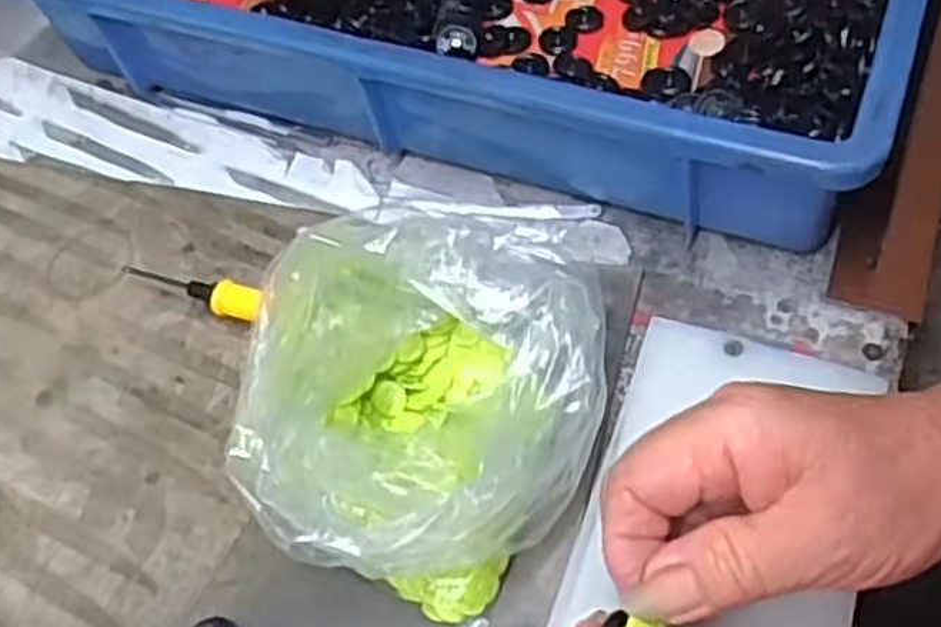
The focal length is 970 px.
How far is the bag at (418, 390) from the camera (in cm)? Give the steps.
Edges: (431, 208), (434, 622)
True size ~ 14.8 cm
Size in pixels = sqrt((434 - 431)**2 + (622 - 208)**2) = 414 px
Distance from the camera = focal length * true size / size in pixels = 970 * 14.8 / 414 = 34.7 cm
